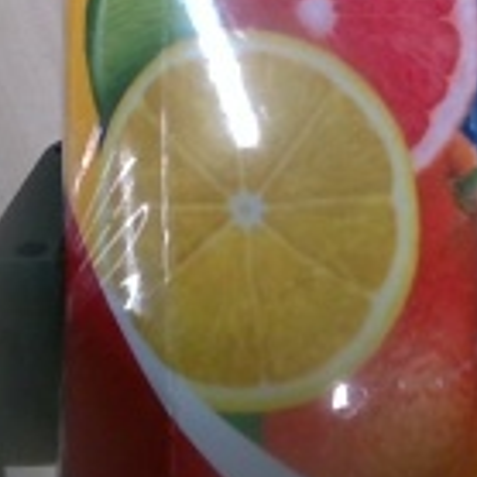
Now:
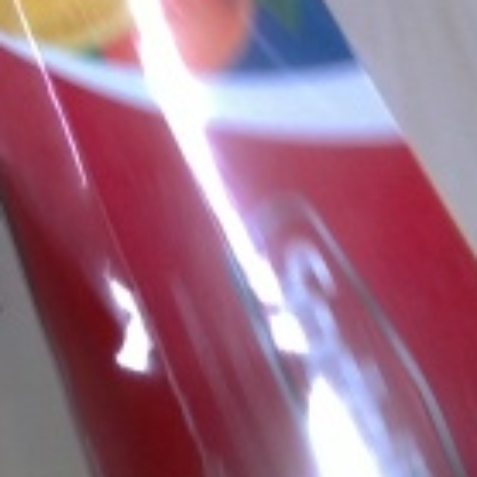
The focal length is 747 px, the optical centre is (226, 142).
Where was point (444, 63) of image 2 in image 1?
out of view
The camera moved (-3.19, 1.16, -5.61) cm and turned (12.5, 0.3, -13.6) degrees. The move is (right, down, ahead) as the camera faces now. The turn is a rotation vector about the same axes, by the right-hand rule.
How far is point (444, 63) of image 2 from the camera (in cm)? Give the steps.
Match in image 1: out of view, so can't triangulate
Estimated depth ≈ 26.9 cm
